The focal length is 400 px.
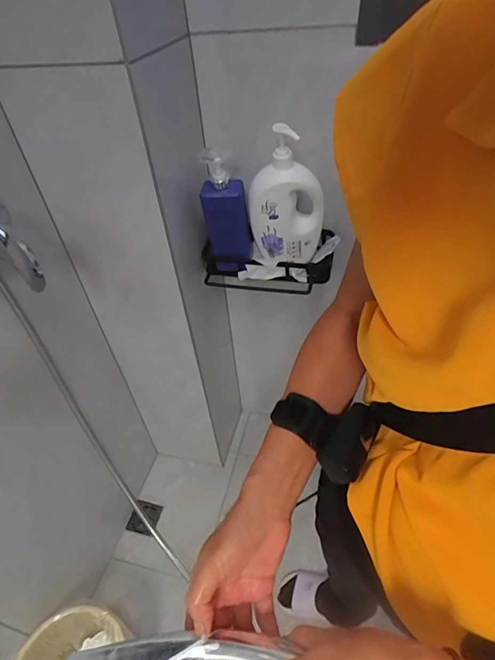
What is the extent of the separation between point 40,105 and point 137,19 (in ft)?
0.756

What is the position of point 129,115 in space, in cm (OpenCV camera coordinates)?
(-21.7, -39.5, 72.7)

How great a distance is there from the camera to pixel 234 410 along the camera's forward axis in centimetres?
135.2

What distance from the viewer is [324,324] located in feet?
1.301

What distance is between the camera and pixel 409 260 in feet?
0.737

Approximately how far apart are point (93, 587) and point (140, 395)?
572 mm

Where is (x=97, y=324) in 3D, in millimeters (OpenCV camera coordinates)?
(-362, -14, 955)

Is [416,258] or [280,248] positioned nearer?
[416,258]

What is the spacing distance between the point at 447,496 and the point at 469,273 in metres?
0.149

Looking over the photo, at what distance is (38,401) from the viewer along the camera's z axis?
2.578 feet

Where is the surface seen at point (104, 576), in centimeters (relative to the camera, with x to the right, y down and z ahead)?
(-41.0, 70.4, 113.0)

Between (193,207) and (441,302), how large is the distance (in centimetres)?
75.3

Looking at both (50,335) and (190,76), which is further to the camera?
(50,335)

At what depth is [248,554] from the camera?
1.056 feet

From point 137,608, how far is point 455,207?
126.3cm

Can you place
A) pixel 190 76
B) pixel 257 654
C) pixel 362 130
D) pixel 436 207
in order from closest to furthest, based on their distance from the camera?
pixel 436 207, pixel 362 130, pixel 257 654, pixel 190 76

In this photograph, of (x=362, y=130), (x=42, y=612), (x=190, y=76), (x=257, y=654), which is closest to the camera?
(x=362, y=130)

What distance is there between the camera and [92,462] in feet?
3.275

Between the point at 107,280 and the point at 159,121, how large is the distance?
0.365m

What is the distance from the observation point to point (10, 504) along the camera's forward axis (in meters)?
0.767

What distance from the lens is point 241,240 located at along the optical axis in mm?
870

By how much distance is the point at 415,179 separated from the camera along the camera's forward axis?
0.695 ft

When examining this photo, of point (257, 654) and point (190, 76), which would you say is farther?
point (190, 76)
